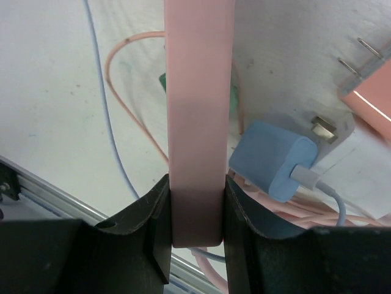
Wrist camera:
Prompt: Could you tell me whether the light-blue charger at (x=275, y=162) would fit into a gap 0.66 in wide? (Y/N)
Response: N

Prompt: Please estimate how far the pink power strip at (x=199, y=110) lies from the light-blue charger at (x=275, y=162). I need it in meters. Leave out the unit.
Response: 0.071

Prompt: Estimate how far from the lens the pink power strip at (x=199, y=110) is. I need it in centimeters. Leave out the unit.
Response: 9.9

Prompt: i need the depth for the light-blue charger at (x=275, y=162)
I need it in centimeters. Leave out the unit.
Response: 14.7

